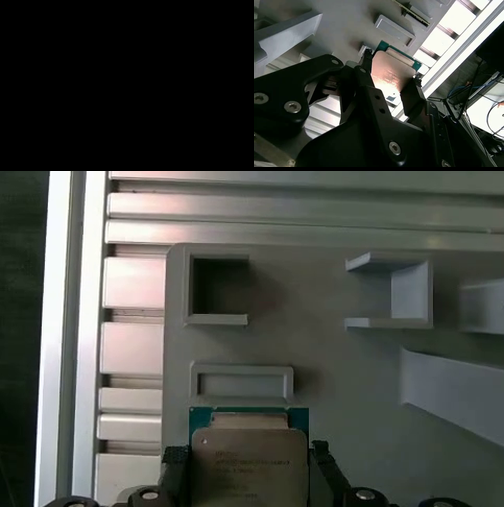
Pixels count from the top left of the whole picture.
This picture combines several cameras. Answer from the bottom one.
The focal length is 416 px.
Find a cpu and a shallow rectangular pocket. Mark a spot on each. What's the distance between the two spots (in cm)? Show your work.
Cpu: at (249, 480), depth ≈ 14.8 cm
Shallow rectangular pocket: at (241, 382), depth ≈ 23.5 cm
Gap in the image plane ≈ 1.8 cm
Depth gap = 23.5 - 14.8 = 8.7 cm
Total distance = sqrt(gap in the image plane^2 + depth gap^2) = sqrt(1.8^2 + 8.7^2) = 8.9 cm
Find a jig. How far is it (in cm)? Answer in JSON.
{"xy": [352, 386], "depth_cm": 24.5}
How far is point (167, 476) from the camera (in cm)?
13.2
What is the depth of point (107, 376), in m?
0.255
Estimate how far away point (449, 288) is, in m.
0.247
